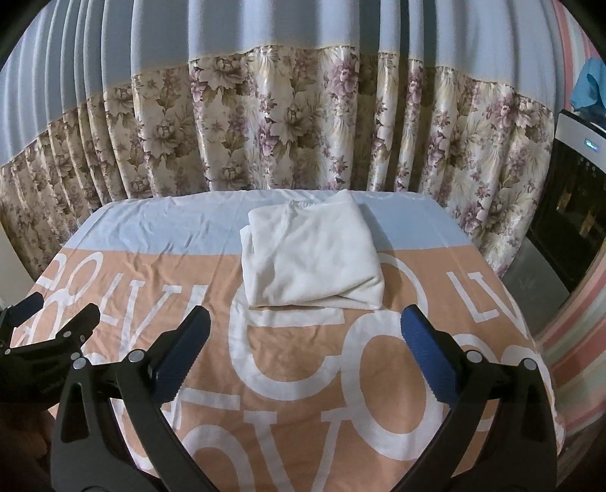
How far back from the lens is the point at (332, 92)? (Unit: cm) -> 55.8 cm
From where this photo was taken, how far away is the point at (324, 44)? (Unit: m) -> 0.487 m
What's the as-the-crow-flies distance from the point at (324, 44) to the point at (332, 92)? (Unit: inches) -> 6.4 in
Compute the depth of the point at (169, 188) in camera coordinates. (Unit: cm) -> 73.4 cm
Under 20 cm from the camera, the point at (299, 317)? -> no
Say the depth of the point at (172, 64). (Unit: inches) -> 20.2 in
